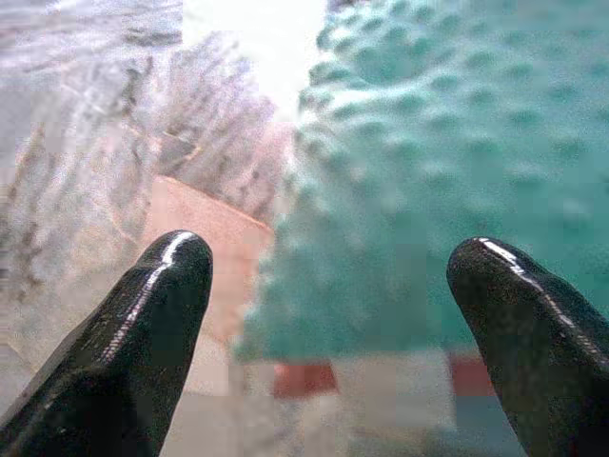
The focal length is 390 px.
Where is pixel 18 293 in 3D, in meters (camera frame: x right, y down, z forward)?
(-0.512, 0.122, 0.674)

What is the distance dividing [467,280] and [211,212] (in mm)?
684

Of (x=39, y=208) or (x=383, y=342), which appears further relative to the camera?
(x=39, y=208)

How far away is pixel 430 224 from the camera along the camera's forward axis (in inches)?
5.26

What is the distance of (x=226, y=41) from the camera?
107.6 cm

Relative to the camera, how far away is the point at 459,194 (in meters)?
0.13

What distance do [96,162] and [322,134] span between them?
0.83 metres

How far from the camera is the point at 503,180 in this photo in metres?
0.13

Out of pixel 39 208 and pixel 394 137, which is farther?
pixel 39 208

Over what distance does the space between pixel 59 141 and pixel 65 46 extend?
1.442 feet

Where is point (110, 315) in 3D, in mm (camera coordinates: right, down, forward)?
(-33, 15, 63)

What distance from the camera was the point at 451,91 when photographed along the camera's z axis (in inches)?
6.08

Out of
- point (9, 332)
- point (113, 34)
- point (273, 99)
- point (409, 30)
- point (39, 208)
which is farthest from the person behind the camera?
point (113, 34)

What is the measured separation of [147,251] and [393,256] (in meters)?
0.08

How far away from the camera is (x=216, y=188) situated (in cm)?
77.4

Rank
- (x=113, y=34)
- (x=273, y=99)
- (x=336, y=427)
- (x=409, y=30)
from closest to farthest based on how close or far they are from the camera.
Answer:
(x=409, y=30) → (x=336, y=427) → (x=273, y=99) → (x=113, y=34)

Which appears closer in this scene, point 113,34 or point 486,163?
point 486,163

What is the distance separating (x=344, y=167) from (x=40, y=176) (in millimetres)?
913

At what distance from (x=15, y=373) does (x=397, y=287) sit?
27.48 inches

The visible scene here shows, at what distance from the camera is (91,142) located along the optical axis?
2.898 feet

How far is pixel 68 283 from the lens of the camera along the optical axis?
0.68 metres

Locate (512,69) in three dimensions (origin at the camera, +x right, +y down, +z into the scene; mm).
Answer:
(82, -62, 152)

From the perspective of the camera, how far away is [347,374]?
6.18 inches
